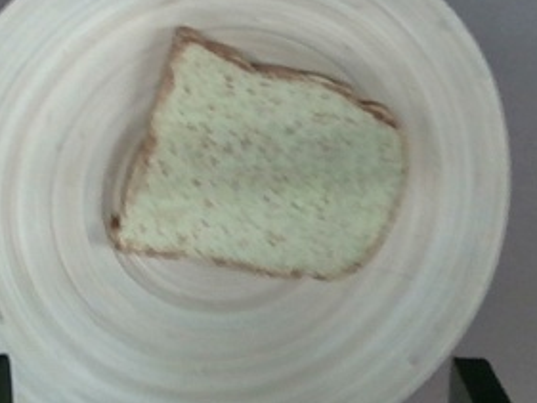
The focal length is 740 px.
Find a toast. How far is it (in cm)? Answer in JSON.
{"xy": [262, 159], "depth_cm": 38.0}
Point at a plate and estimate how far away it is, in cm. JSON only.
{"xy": [44, 230], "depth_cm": 37.0}
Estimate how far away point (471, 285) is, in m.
0.421
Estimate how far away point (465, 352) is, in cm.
48.6
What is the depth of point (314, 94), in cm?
37.7
